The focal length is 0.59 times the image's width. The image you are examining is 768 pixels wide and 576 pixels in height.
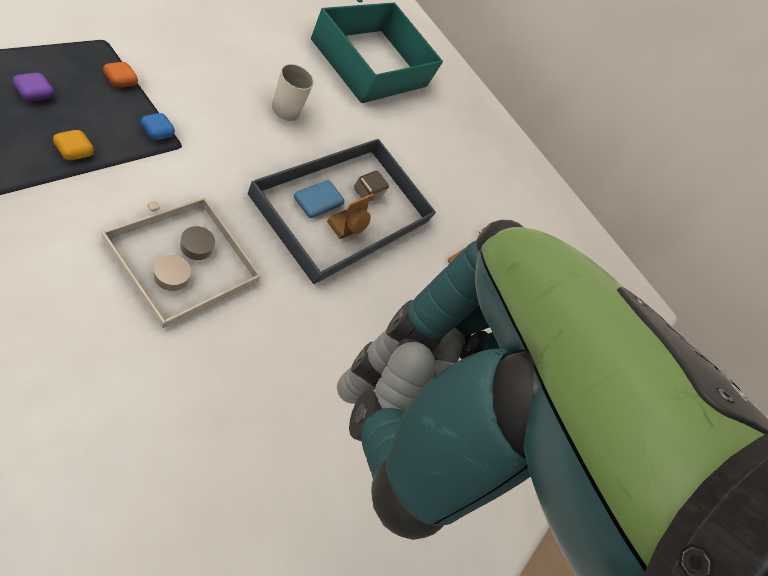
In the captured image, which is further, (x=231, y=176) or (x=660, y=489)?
(x=231, y=176)

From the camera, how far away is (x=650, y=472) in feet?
0.223

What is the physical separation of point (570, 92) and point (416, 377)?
98.5cm

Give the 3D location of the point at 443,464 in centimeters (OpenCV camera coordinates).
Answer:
(1.3, 3.9, 10.1)

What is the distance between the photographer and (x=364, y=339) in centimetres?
54.3

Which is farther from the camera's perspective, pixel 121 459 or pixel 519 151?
pixel 519 151

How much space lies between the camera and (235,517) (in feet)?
1.333

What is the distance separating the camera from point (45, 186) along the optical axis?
1.505ft

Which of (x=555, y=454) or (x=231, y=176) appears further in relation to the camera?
(x=231, y=176)

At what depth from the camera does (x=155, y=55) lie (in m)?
0.591

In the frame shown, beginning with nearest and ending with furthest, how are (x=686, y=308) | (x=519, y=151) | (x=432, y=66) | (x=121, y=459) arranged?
(x=121, y=459) < (x=432, y=66) < (x=519, y=151) < (x=686, y=308)

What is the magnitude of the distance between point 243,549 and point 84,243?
1.063 ft

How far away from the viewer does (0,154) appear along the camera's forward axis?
44.9 cm

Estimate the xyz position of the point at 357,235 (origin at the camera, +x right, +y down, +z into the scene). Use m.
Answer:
(-0.035, -0.069, 0.608)

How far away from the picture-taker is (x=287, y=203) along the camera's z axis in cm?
58.0

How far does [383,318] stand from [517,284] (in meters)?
0.461

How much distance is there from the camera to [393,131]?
734 mm

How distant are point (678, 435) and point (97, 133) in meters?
0.594

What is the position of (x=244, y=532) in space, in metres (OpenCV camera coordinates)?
(-0.122, 0.214, 0.404)

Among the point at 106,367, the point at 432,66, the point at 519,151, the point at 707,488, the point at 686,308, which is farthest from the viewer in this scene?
the point at 686,308

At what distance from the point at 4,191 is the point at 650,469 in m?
0.558

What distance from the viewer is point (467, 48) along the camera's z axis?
3.482 feet

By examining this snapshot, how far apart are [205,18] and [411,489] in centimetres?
74.7
